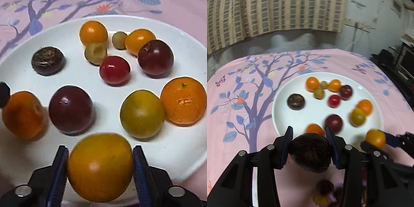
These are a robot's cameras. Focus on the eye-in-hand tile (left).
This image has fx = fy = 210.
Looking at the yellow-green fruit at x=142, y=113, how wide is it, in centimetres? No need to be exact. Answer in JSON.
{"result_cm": 4}
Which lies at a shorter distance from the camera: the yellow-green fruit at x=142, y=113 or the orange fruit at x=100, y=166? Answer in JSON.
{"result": "orange fruit"}
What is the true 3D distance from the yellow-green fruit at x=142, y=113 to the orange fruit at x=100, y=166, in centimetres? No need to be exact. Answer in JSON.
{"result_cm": 8}
